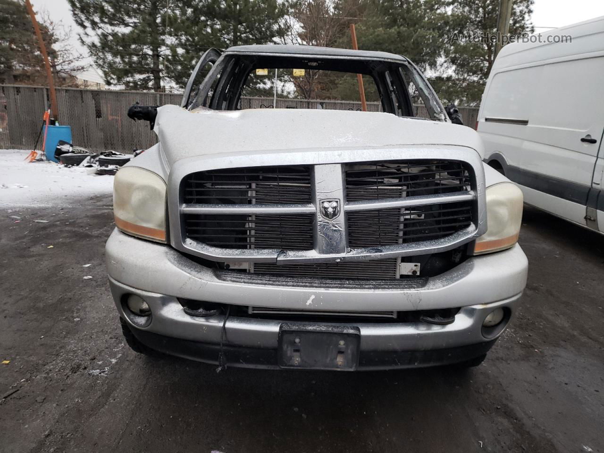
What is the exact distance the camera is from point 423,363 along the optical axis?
5.65ft

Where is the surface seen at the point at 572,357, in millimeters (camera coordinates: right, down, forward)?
(1769, 856, 2607)

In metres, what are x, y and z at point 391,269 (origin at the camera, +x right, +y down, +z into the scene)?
(0.40, 0.19, 1.78)

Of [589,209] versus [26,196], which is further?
[26,196]

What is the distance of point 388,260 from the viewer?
1771 millimetres

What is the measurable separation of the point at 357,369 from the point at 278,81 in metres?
17.1

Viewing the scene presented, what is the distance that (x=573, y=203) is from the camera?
457 cm

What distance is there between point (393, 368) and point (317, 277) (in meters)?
0.51

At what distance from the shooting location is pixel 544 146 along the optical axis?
16.5 ft

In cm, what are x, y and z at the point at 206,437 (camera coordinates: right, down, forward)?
(-43, 95, 180)

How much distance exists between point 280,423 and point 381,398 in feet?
1.85

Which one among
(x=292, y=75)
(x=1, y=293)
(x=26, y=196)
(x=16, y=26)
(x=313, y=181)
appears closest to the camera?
(x=313, y=181)

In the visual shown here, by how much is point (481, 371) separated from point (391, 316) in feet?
3.52

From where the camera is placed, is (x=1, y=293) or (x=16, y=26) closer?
(x=1, y=293)

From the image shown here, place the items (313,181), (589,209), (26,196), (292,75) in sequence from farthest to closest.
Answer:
(292,75), (26,196), (589,209), (313,181)

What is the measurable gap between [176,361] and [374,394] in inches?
45.9

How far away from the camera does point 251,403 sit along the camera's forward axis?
204 cm

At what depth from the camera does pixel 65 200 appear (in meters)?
6.46

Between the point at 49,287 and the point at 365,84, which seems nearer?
the point at 49,287

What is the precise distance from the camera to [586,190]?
14.3 ft

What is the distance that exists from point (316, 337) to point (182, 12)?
16.8 metres

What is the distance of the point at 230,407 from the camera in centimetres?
201

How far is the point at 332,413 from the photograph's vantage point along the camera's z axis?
1.99m
